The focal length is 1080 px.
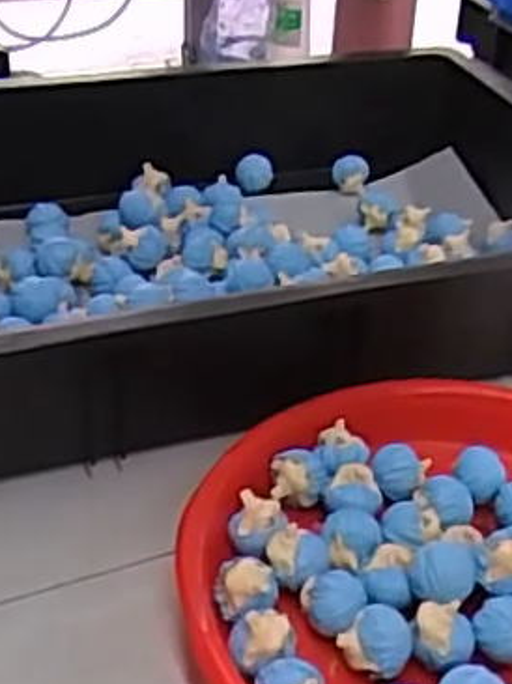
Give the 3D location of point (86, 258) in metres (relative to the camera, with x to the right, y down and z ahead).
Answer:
(-0.104, -0.052, 0.674)

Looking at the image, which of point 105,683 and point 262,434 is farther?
point 262,434

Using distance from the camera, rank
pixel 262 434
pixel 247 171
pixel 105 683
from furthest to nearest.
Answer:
pixel 247 171 → pixel 262 434 → pixel 105 683

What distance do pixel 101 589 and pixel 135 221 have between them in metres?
0.261

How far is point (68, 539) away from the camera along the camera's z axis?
0.521 meters

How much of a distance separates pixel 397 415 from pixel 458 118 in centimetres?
31.2

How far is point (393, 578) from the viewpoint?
1.554 feet

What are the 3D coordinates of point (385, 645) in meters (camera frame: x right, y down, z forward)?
(0.053, 0.123, 0.448)

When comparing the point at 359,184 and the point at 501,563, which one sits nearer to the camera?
the point at 501,563

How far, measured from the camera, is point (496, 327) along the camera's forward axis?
58.0 cm

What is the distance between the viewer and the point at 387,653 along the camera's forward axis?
1.468ft

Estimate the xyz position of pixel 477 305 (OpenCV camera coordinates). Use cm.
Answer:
(11.7, -1.9, 56.8)

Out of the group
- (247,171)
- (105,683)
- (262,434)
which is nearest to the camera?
(105,683)

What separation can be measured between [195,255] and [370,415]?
172 mm

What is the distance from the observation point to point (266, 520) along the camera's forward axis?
0.501 m

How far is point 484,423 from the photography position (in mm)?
563

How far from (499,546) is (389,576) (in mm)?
49

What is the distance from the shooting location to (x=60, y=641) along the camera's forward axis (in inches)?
18.74

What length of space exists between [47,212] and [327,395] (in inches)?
10.09

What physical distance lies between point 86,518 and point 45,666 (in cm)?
8.2

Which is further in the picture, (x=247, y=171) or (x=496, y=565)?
(x=247, y=171)

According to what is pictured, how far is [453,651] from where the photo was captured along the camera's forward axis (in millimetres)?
449

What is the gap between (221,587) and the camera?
468mm
